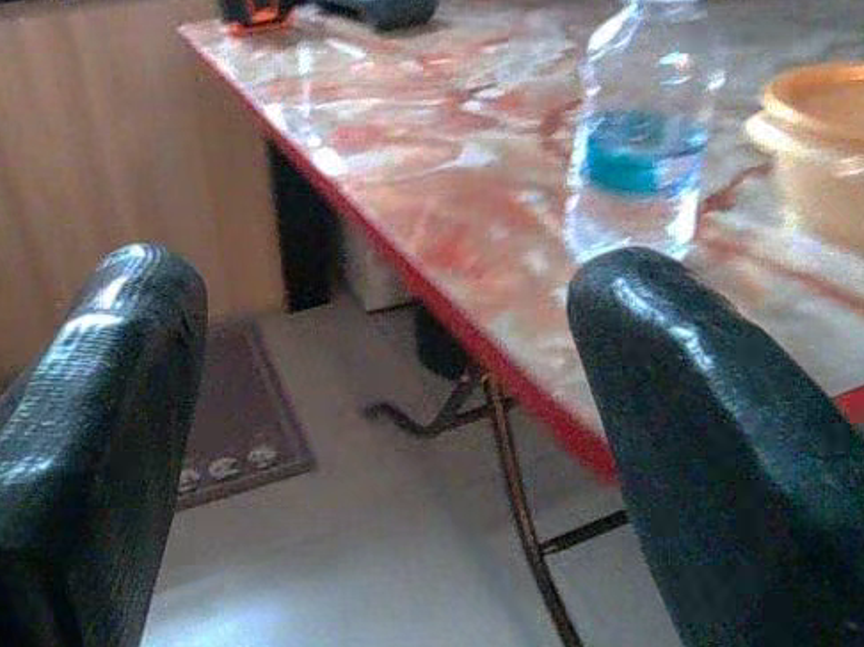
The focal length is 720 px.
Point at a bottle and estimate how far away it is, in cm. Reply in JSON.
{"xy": [651, 73], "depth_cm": 29.4}
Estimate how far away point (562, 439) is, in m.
0.269
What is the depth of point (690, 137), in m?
0.301
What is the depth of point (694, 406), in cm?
7.2
